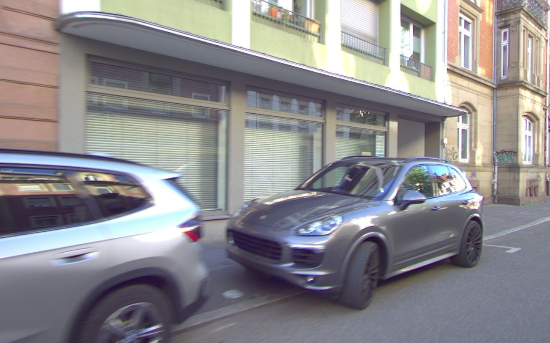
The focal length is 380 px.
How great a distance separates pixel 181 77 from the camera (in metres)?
6.92

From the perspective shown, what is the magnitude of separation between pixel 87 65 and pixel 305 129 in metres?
5.21

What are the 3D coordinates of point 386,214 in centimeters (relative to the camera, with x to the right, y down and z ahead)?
(130, 48, 447)

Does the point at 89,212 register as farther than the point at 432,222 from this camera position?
No

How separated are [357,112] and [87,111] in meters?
7.30

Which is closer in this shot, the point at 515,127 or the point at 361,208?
the point at 361,208

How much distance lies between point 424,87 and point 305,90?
5.62m

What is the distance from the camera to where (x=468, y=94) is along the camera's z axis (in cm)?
1519

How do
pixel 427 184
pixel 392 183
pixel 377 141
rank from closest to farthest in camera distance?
pixel 392 183
pixel 427 184
pixel 377 141

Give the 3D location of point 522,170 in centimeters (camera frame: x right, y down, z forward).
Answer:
(1046, -3, 1635)

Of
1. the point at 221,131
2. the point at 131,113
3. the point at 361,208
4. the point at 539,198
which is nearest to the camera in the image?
the point at 361,208

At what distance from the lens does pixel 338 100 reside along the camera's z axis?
9735 millimetres

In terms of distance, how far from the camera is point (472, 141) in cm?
1606

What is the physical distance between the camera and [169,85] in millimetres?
7184

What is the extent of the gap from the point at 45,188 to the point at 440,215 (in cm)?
480

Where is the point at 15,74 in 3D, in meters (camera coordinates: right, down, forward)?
(-3.57, -1.29, 5.17)

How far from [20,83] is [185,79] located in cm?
284

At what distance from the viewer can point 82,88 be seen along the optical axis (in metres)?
5.71

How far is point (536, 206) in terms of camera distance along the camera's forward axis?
1531 centimetres

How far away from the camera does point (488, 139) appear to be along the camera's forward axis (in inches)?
655

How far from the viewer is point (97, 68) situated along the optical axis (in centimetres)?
639

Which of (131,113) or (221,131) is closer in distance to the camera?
(131,113)

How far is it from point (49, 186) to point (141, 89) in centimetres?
356
